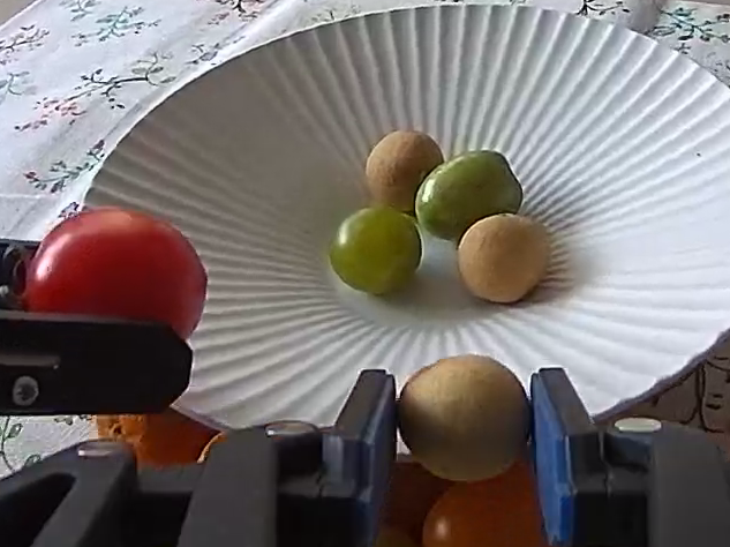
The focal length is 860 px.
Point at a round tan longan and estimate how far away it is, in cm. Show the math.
Pixel: (463, 416)
Edge pixels: (456, 355), (470, 482)
Span in the image = √((470 - 456)² + (482 - 355)²) = 128 px
Actual span ≈ 2.1 cm
Depth = focal length · actual span / span in the image = 860 · 2.1 / 128 = 14.1 cm
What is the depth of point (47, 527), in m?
0.067
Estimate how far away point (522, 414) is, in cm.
13.3
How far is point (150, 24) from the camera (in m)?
0.452
